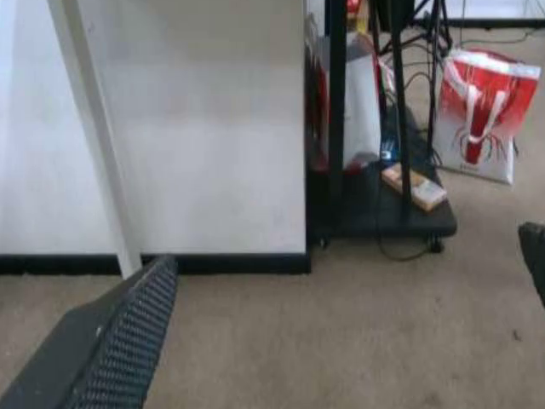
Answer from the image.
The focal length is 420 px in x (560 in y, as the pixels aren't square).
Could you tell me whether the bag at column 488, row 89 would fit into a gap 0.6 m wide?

Yes

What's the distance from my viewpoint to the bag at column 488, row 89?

Approx. 128.7 cm

